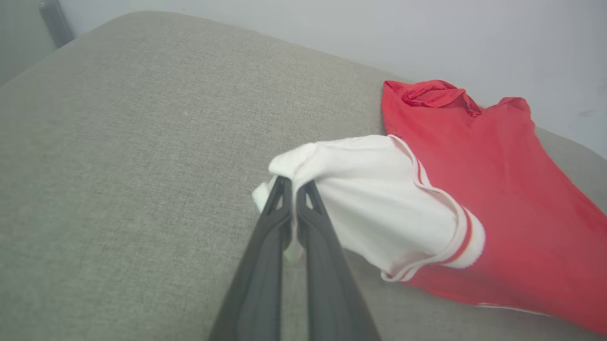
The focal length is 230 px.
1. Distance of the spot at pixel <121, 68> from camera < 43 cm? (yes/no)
Yes
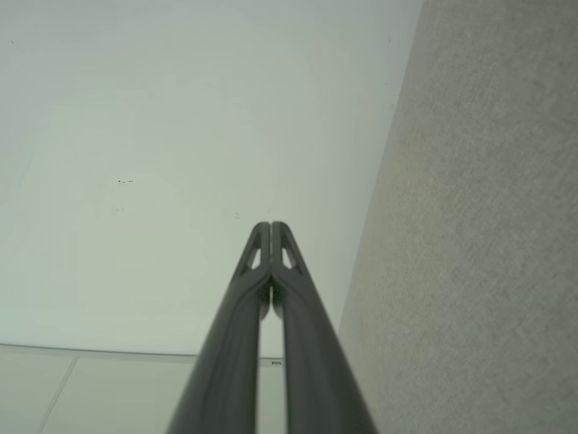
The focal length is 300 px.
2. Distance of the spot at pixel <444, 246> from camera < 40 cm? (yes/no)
Yes
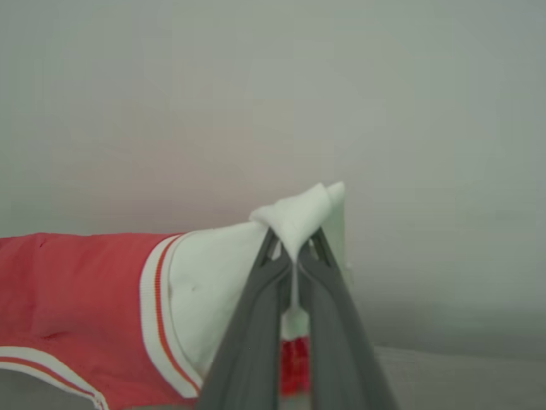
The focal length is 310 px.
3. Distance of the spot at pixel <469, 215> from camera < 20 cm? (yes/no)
No
